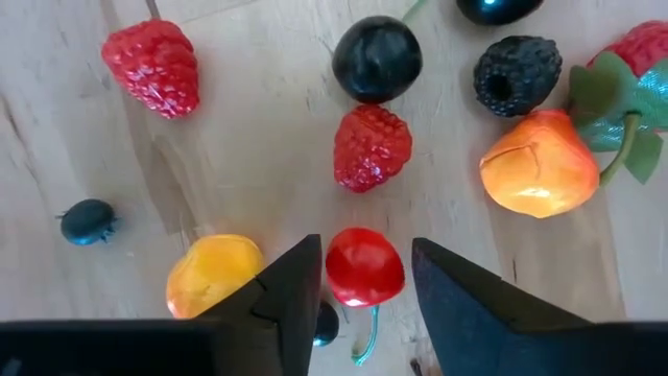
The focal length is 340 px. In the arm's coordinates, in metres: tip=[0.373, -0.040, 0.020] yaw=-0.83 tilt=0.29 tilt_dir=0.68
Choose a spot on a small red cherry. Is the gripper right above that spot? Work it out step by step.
Small red cherry: pixel (364, 265)
Spot straight below the gripper: (368, 250)
Error right in the picture ≈ -0.002 m
Error up in the picture ≈ -0.002 m
Picture right, in the arm's axes = (cos(yaw), sin(yaw)) = (cos(-0.83), sin(-0.83)) = (0.675, -0.738)
Picture up, in the arm's axes = (-sin(yaw), cos(yaw)) = (0.738, 0.675)
Move = error right × picture right + error up × picture up = -0.002 × (0.675, -0.738) + (-0.002) × (0.738, 0.675) = (-0.003, 0.000) m
Goal = tip + move = (0.373, -0.040) + (-0.003, 0.000) = (0.370, -0.040) m
Length of the move = √((-0.003)² + 0.000²) = 0.003 m
Lined up (within 0.02 m)? 0.003 < 0.02, so yes
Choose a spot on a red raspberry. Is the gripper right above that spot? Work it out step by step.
Red raspberry: pixel (372, 148)
Spot straight below the gripper: (368, 250)
Error right in the picture ≈ 0.000 m
Error up in the picture ≈ 0.031 m
Picture right, in the arm's axes = (cos(yaw), sin(yaw)) = (cos(-0.83), sin(-0.83)) = (0.675, -0.738)
Picture up, in the arm's axes = (-sin(yaw), cos(yaw)) = (0.738, 0.675)
Move = error right × picture right + error up × picture up = 0.000 × (0.675, -0.738) + 0.031 × (0.738, 0.675) = (0.023, 0.021) m
Goal = tip + move = (0.373, -0.040) + (0.023, 0.021) = (0.396, -0.019) m
Length of the move = √(0.023² + 0.021²) = 0.031 m
Lined up (within 0.02 m)? 0.031 ≥ 0.02, so no
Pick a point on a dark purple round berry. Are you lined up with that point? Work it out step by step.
Dark purple round berry: pixel (377, 57)
Spot straight below the gripper: (368, 250)
Error right in the picture ≈ 0.001 m
Error up in the picture ≈ 0.056 m
Picture right, in the arm's axes = (cos(yaw), sin(yaw)) = (cos(-0.83), sin(-0.83)) = (0.675, -0.738)
Picture up, in the arm's axes = (-sin(yaw), cos(yaw)) = (0.738, 0.675)
Move = error right × picture right + error up × picture up = 0.001 × (0.675, -0.738) + 0.056 × (0.738, 0.675) = (0.042, 0.037) m
Goal = tip + move = (0.373, -0.040) + (0.042, 0.037) = (0.415, -0.003) m
Length of the move = √(0.042² + 0.037²) = 0.056 m
Lined up (within 0.02 m)? 0.056 ≥ 0.02, so no
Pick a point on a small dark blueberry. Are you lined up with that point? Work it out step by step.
Small dark blueberry: pixel (88, 220)
Spot straight below the gripper: (368, 250)
Error right in the picture ≈ -0.088 m
Error up in the picture ≈ 0.011 m
Picture right, in the arm's axes = (cos(yaw), sin(yaw)) = (cos(-0.83), sin(-0.83)) = (0.675, -0.738)
Picture up, in the arm's axes = (-sin(yaw), cos(yaw)) = (0.738, 0.675)
Move = error right × picture right + error up × picture up = -0.088 × (0.675, -0.738) + 0.011 × (0.738, 0.675) = (-0.051, 0.072) m
Goal = tip + move = (0.373, -0.040) + (-0.051, 0.072) = (0.322, 0.032) m
Length of the move = √((-0.051)² + 0.072²) = 0.088 m
Lined up (within 0.02 m)? 0.088 ≥ 0.02, so no
